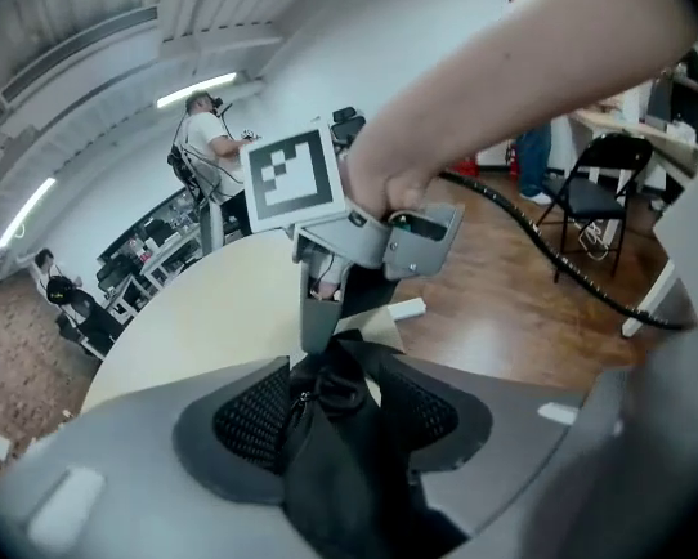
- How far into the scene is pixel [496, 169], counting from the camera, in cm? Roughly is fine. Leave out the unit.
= 197
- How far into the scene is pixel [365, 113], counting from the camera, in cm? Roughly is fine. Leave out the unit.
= 220
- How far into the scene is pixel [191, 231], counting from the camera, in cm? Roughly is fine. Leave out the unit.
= 162
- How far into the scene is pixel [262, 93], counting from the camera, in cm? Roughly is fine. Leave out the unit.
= 263
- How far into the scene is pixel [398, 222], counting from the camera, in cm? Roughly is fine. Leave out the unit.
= 13
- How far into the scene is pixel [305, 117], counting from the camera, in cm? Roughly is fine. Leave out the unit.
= 269
